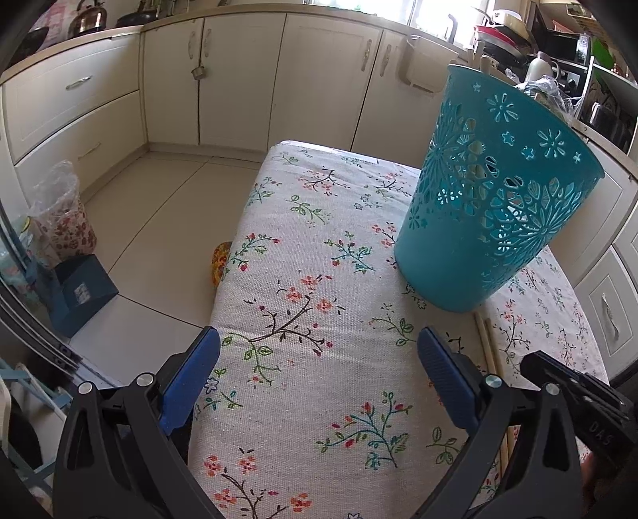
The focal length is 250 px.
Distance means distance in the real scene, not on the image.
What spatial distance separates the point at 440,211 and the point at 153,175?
1229 millimetres

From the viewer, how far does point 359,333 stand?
0.149 metres

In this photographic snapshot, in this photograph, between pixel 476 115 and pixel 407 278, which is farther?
pixel 407 278

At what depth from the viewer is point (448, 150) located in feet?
0.400

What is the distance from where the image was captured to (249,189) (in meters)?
0.949

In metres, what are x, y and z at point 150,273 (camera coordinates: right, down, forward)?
(-0.500, 0.041, 0.614)

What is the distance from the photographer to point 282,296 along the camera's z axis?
155 mm

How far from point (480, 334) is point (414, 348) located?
0.072 m

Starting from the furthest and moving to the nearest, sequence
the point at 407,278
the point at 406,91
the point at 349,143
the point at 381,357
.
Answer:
the point at 349,143
the point at 406,91
the point at 407,278
the point at 381,357

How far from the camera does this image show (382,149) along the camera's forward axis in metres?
0.962

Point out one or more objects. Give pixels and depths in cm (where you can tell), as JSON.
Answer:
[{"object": "chopsticks", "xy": [489, 347], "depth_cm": 15.5}, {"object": "teal cut-out basket", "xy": [495, 208], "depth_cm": 10.8}, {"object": "flowered tablecloth", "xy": [303, 248], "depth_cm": 18.7}, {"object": "bag", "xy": [60, 216]}, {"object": "blue box", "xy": [82, 294]}]

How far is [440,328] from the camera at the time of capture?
16.3 cm

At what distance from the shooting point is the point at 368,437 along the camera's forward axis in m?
0.104

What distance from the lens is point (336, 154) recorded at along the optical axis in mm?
313

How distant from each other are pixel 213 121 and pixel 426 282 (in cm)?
116.7

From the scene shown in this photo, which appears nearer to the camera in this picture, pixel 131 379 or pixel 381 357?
pixel 381 357

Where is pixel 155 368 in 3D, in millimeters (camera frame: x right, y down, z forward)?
(-386, 259, 450)

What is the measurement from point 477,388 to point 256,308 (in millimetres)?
124
